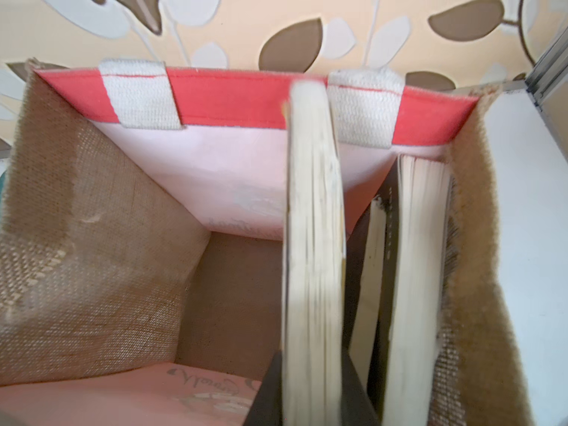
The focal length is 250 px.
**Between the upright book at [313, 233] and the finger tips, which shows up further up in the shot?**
The upright book at [313, 233]

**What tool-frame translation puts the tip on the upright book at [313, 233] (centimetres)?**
Right by 0.2 centimeters, up by 5.0 centimeters, forward by 0.6 centimeters

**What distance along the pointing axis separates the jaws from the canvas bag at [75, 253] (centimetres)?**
6.6 centimeters

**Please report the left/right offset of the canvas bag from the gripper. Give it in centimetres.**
Left by 14.2 centimeters

